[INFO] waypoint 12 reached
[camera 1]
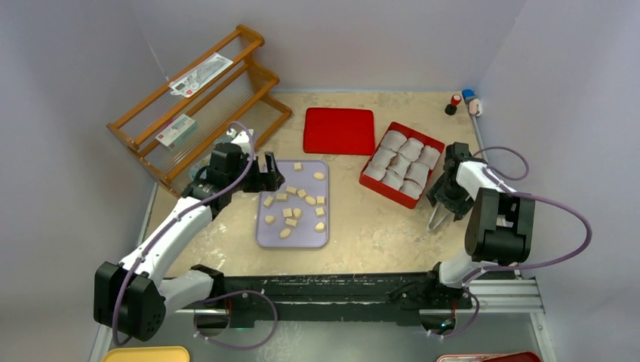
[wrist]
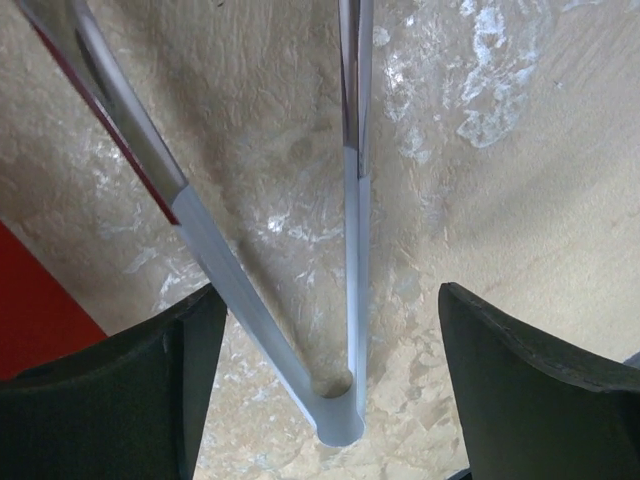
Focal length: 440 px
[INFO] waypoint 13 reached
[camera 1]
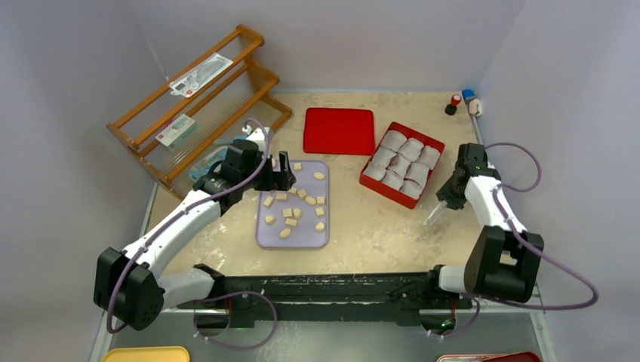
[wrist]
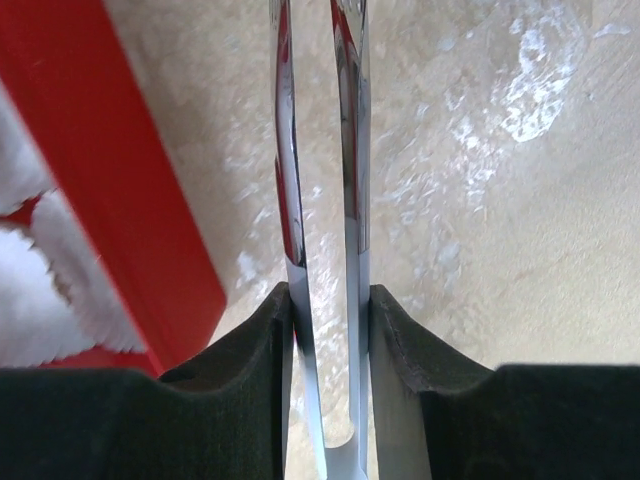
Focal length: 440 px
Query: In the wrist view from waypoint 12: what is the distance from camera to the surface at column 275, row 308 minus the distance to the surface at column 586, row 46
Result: 4.1 centimetres
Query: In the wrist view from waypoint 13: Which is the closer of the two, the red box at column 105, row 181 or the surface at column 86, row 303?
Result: the red box at column 105, row 181
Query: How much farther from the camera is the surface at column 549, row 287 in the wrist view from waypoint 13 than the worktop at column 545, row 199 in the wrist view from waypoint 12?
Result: 4.7 centimetres
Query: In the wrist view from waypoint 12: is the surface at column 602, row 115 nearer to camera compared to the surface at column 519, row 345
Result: no
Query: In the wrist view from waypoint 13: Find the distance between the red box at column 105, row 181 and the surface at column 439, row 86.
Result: 12.7 centimetres
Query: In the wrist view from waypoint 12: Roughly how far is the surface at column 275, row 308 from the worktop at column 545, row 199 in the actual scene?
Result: 10.9 centimetres
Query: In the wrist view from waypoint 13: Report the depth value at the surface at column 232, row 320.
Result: 23.2 centimetres
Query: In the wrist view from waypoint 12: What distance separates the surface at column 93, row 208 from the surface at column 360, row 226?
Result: 8.5 centimetres
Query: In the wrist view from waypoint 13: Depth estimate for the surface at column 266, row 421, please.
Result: 7.6 centimetres
